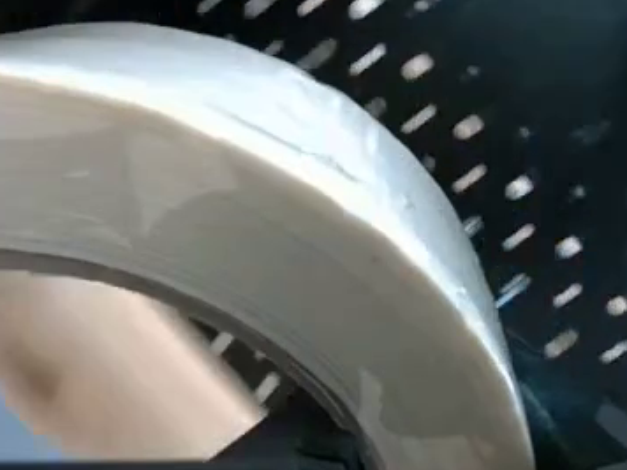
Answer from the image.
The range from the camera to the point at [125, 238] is 6.3cm.
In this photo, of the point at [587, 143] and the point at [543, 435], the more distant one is the point at [587, 143].
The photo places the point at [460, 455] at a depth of 6.6cm.
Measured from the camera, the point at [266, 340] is 6.5cm away.
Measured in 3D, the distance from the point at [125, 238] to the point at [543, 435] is 5.3cm.
